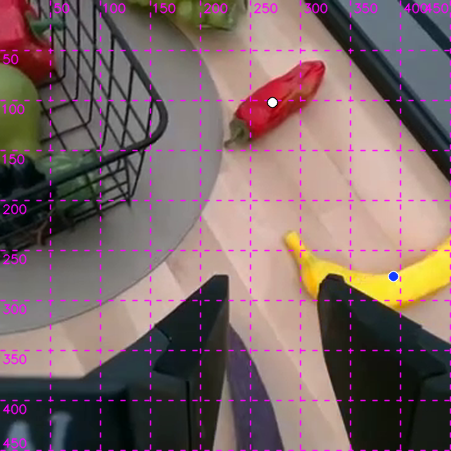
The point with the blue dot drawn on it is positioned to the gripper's right.
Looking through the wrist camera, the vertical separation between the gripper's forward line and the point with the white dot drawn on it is 3.0 centimeters up.
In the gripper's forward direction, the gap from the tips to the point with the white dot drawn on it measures 31.1 centimeters.
